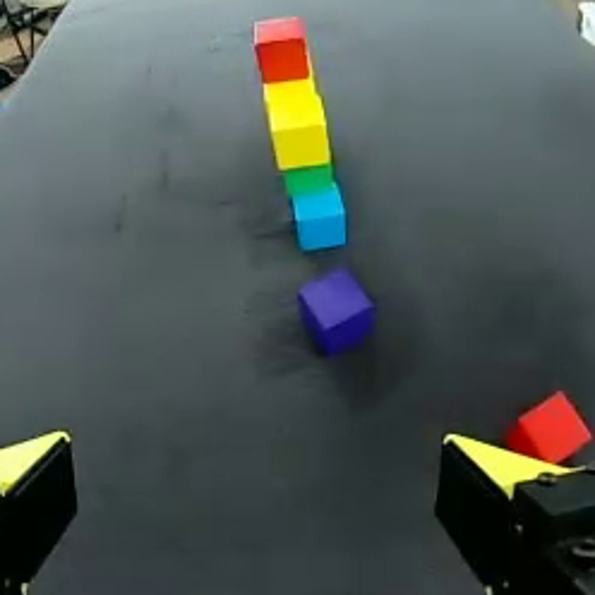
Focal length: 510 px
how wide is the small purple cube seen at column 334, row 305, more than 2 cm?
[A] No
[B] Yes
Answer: B
